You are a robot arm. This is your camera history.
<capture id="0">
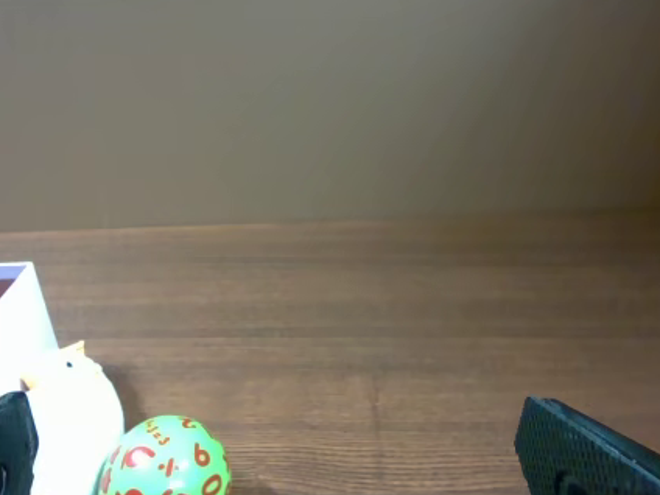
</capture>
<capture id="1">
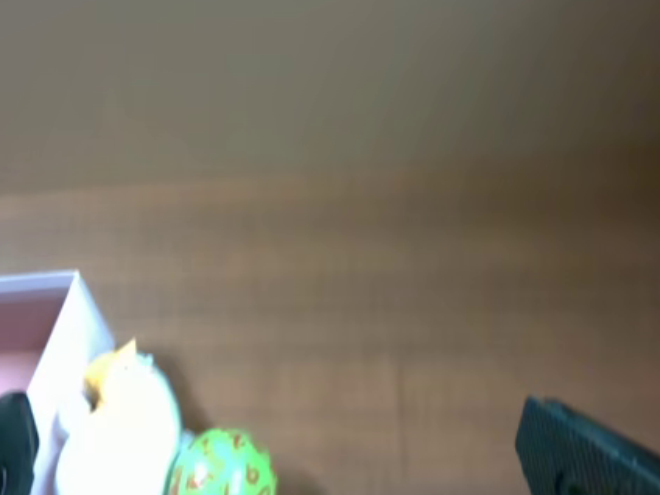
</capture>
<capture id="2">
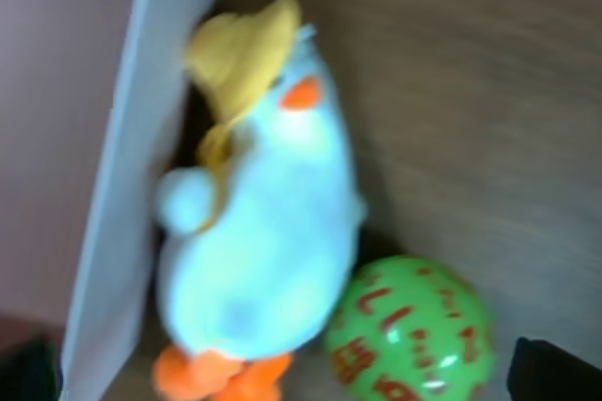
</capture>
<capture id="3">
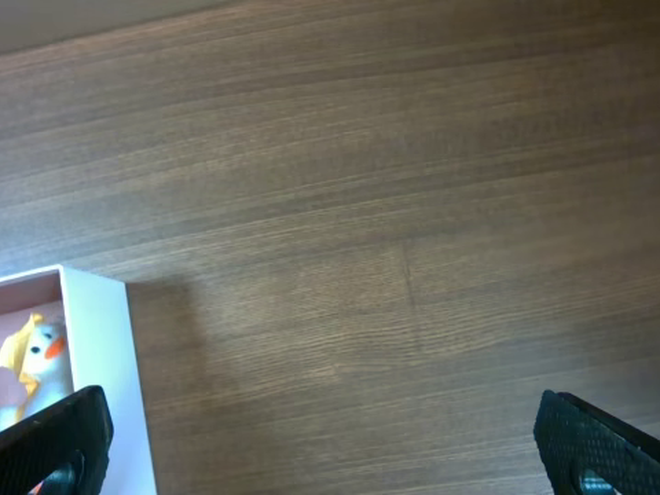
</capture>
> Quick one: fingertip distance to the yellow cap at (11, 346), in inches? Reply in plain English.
Looks like 13.9 in.
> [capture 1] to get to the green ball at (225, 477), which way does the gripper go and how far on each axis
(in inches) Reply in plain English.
1.5 in to the left, 6.8 in down and 5.1 in forward in the hand's frame.
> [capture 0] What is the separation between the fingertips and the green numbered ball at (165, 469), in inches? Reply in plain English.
I'd put it at 6.7 in.
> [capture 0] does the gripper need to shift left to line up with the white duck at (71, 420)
Yes.
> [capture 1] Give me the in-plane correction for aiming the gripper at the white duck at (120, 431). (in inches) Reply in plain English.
Move 4.2 in to the left and 6.7 in down.
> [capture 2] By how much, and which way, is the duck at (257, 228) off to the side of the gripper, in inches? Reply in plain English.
Maybe 0.5 in to the left.
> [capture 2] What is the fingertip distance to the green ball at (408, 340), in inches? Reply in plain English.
I estimate 3.2 in.
